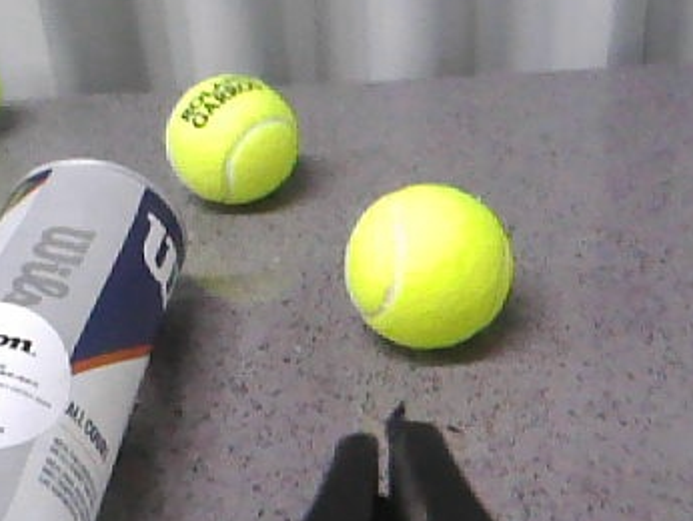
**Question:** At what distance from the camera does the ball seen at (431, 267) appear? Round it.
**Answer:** Approximately 0.36 m.

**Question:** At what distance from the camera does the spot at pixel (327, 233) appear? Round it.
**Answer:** Approximately 0.48 m.

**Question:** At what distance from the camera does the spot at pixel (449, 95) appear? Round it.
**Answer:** Approximately 0.63 m.

